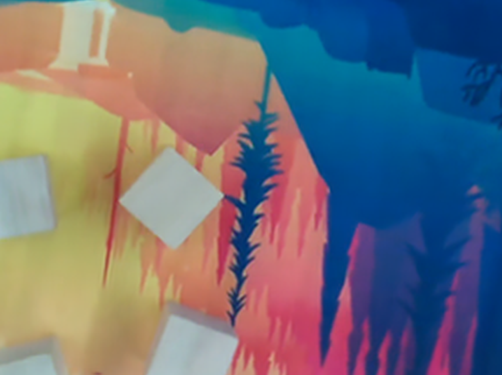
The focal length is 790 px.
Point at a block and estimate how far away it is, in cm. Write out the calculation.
Position in the image: (171, 200)
Edges: (146, 227), (196, 171)
Apparent size = √((196 - 146)² + (227 - 171)²) = 75 px
Actual size ≈ 3.0 cm
Distance = focal length × actual size / apparent size = 790 × 3.0 / 75 = 31.6 cm
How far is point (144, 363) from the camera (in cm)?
34.8
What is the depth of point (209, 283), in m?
0.35
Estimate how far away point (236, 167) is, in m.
0.34
